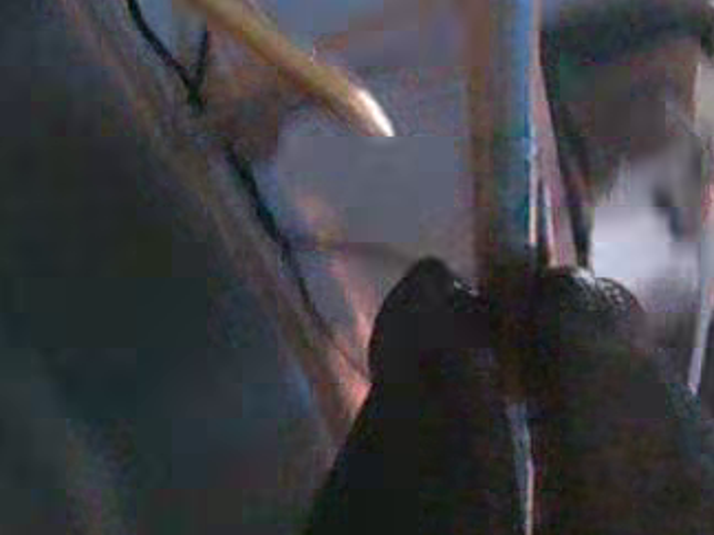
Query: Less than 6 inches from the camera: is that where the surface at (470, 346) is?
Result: yes
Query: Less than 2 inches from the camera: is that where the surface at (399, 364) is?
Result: no
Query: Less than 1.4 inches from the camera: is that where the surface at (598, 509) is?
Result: no
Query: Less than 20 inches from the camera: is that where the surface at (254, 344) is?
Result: no
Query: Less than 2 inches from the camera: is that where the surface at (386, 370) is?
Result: no
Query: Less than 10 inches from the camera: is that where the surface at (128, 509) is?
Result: no
